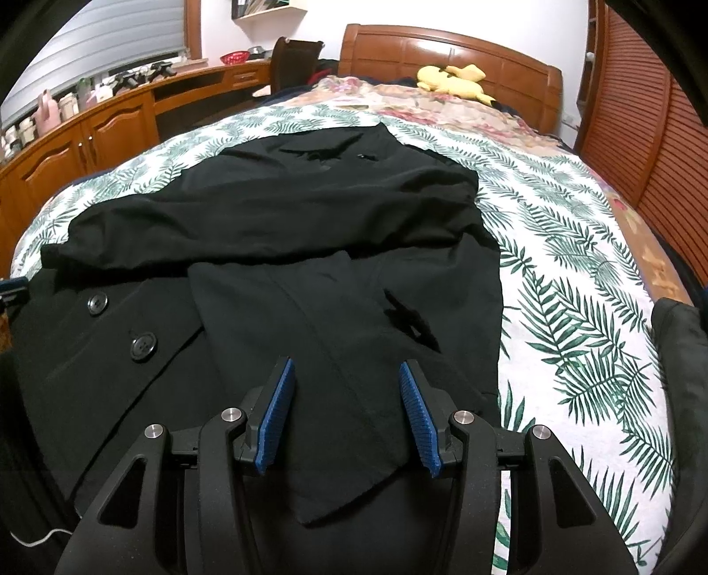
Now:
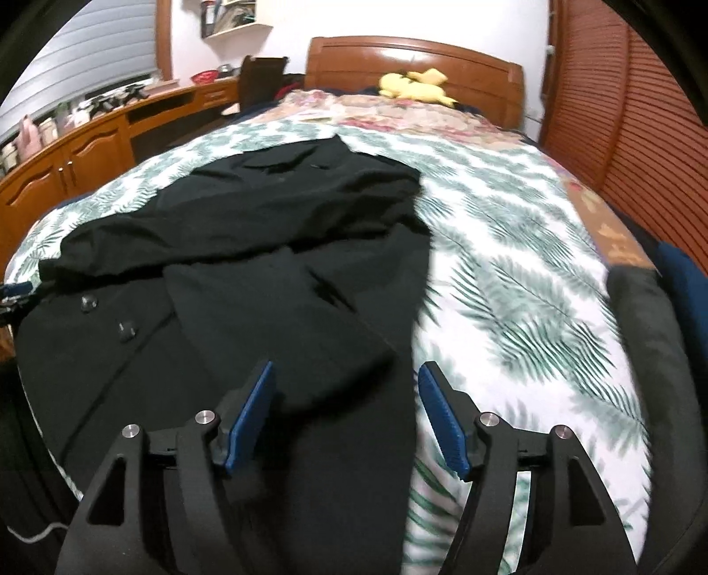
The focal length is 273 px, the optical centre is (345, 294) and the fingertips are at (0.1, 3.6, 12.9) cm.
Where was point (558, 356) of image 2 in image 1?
[612, 395]
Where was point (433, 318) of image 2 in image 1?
[505, 349]
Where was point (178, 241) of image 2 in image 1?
[206, 233]
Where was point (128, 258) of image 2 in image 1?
[145, 249]
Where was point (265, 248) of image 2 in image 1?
[315, 252]
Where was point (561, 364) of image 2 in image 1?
[614, 403]
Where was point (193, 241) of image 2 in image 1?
[225, 235]
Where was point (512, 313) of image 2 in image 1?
[574, 345]
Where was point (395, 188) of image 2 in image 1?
[457, 191]
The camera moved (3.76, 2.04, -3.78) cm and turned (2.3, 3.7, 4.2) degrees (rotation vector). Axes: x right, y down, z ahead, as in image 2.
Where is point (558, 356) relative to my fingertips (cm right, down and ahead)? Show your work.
In image 1: (612, 395)
Lens distortion: too large to triangulate
Depth ≈ 18.9 cm
Right of the camera ≈ 19.6 cm
Down from the camera ≈ 5.8 cm
Offset = (right, down, depth) - fingertips = (19.6, 5.8, 18.9) - (0.1, 3.6, 12.9) = (19.5, 2.2, 6.0) cm
Between the fingers? no
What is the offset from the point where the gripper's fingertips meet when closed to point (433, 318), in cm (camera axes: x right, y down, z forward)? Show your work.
In image 1: (505, 349)
Lens distortion: too large to triangulate
Depth ≈ 22.5 cm
Right of the camera ≈ 7.6 cm
Down from the camera ≈ 2.1 cm
Offset = (right, down, depth) - fingertips = (7.6, 2.1, 22.5) - (0.1, 3.6, 12.9) = (7.5, -1.5, 9.6) cm
Between the fingers? no
